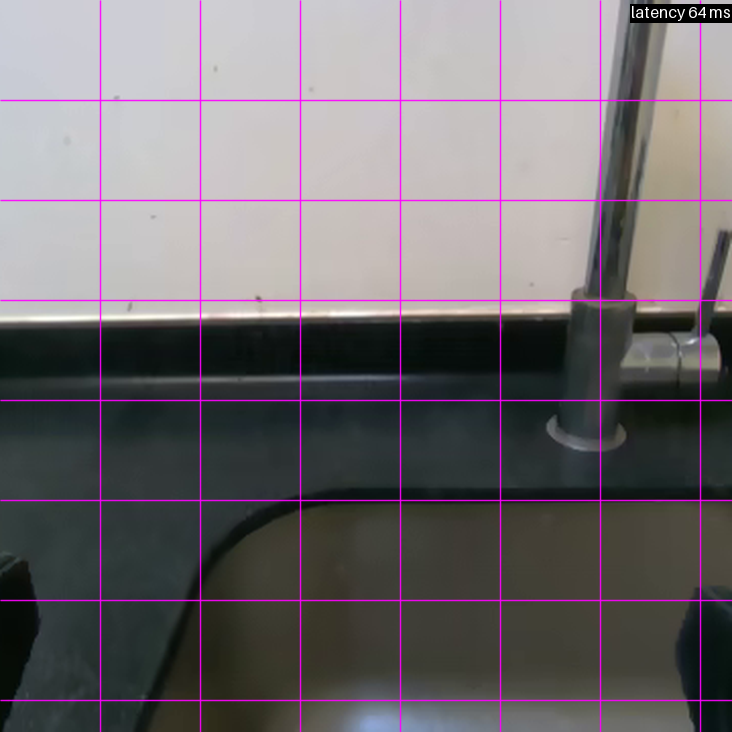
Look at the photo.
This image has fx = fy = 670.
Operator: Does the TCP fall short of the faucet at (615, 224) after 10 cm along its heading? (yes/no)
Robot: yes
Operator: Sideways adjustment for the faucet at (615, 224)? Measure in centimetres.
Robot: right 14.0
